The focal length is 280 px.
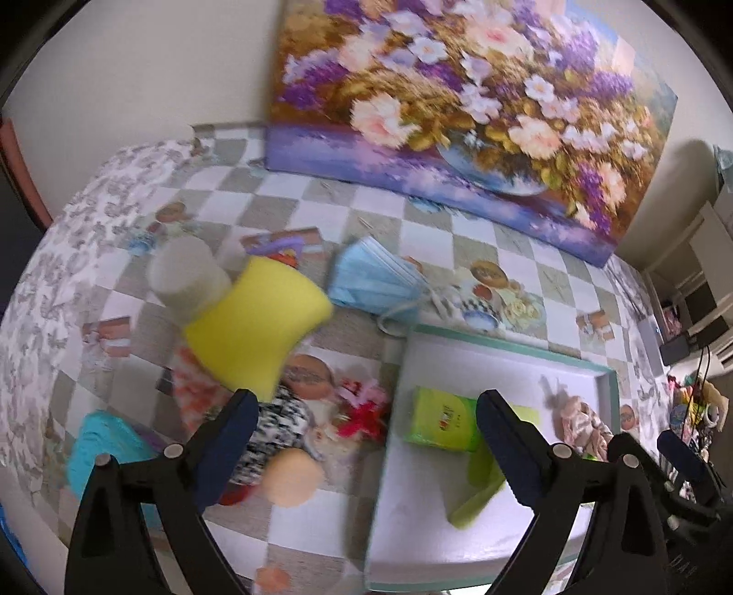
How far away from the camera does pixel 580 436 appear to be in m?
0.210

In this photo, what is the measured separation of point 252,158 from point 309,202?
0.155 m

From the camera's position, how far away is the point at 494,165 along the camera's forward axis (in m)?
0.305

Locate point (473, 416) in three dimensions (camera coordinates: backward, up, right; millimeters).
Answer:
(-210, -85, 90)

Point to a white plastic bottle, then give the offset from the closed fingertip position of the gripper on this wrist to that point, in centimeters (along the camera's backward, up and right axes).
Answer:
[183, 279], offset (-2.0, 5.7, -11.5)

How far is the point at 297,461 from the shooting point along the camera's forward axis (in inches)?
6.82

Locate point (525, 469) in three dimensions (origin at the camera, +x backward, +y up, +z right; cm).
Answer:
(-6.6, -4.7, 4.9)

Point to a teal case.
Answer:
(106,449)

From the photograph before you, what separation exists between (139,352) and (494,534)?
38.9cm

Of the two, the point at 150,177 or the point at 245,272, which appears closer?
the point at 245,272

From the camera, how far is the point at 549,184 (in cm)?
30.2

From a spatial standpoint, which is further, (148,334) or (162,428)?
(148,334)

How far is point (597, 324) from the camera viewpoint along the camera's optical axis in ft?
1.019

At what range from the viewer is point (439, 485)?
202 millimetres

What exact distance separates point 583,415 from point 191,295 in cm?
36.8

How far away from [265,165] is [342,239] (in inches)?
7.64

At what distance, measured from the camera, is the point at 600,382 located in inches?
10.38

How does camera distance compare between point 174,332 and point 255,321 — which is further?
point 174,332

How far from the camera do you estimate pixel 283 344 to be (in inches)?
6.78
